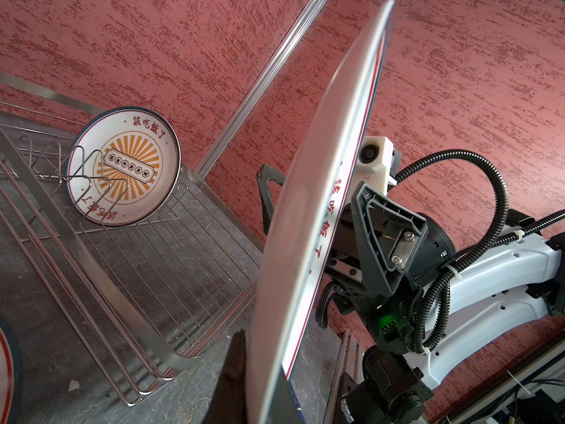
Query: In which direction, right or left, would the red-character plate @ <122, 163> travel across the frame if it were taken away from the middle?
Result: Left.
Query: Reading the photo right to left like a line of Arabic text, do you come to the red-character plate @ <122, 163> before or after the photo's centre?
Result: After.
